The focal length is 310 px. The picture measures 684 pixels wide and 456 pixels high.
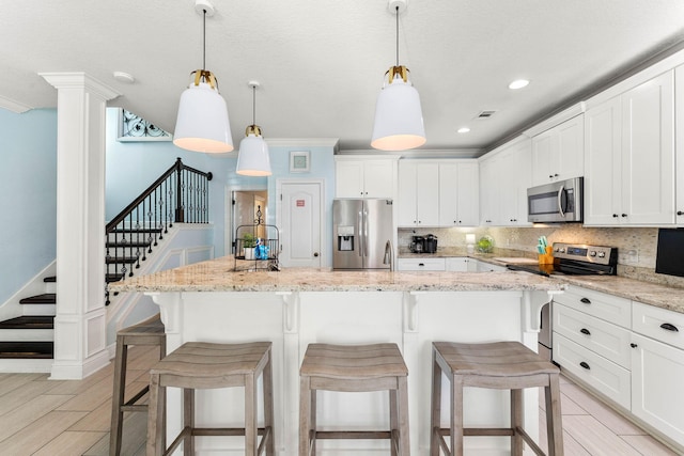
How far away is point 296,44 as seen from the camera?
2150 millimetres

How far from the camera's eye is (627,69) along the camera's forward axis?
251cm

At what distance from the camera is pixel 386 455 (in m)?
1.71

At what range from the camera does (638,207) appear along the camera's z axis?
2.25m

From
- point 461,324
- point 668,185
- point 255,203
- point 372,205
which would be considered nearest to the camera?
point 461,324

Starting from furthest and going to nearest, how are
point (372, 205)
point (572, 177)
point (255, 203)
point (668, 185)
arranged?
1. point (255, 203)
2. point (372, 205)
3. point (572, 177)
4. point (668, 185)

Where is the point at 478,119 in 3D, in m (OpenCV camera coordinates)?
(1.62, -1.30, 3.68)

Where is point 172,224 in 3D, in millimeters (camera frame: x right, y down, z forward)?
(-2385, -45, 4355)

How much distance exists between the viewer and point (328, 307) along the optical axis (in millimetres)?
1724

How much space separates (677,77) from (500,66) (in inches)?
41.5

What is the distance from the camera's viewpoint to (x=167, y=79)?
105 inches

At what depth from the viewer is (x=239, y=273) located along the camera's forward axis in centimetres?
186

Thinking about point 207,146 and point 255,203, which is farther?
point 255,203

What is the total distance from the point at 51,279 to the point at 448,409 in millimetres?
4483

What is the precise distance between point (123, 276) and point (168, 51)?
2.47 metres

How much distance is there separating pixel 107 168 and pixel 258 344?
18.0 feet

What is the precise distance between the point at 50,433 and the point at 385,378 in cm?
231

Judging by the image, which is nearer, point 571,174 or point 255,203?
point 571,174

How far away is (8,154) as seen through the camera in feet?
11.2

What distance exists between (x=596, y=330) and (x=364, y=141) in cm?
347

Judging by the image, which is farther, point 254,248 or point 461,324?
point 254,248

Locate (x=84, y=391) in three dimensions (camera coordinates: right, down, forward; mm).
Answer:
(-2097, 1334, 2523)

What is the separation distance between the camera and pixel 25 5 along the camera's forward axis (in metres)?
1.82
